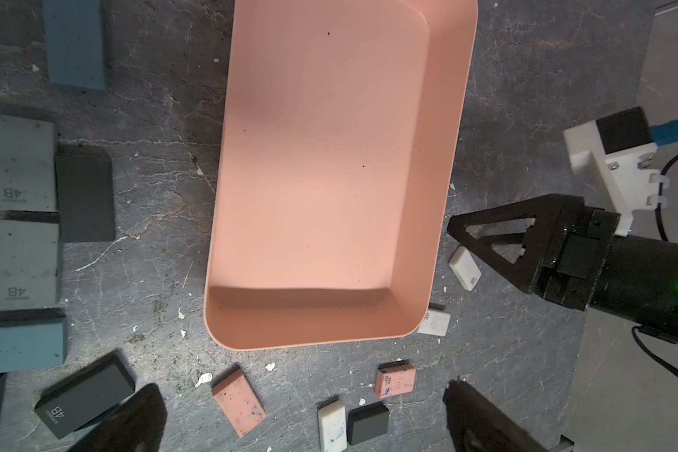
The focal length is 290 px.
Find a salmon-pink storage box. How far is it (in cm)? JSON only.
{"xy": [348, 79], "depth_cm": 22.4}
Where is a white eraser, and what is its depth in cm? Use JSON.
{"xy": [463, 265], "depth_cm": 31.6}
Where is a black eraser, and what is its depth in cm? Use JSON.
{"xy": [76, 400], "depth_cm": 17.1}
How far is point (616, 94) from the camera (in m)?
0.425
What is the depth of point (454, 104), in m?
0.230
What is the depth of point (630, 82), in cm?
43.8
